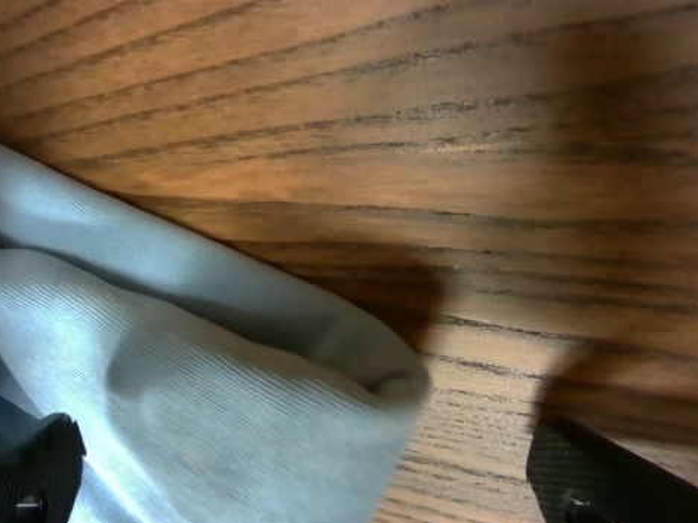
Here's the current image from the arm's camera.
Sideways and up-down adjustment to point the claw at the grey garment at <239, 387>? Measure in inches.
left 0.5 inches / up 0.3 inches
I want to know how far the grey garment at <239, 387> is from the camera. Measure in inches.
3.8 inches
